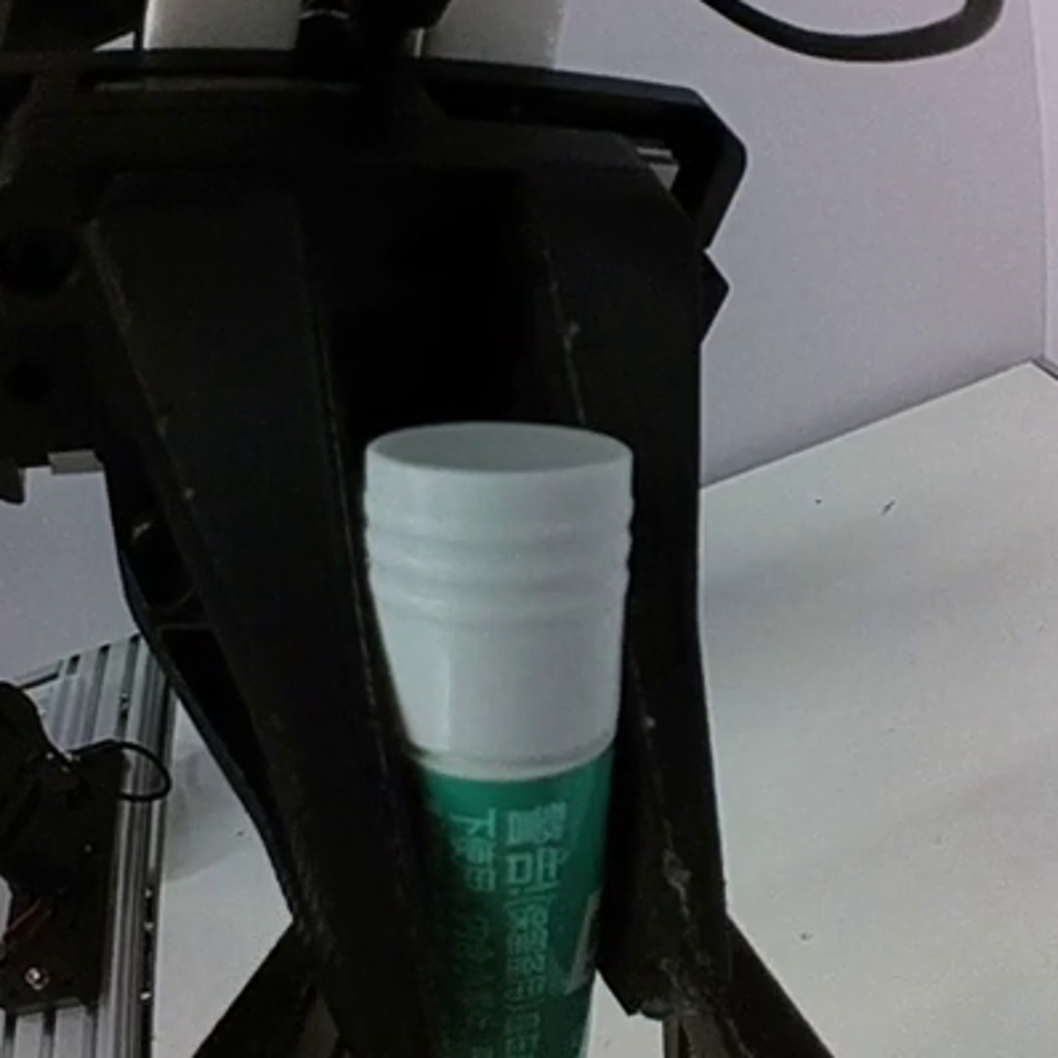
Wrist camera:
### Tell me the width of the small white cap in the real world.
Probably around 0.018 meters.

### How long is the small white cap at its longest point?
About 0.025 meters, I think.

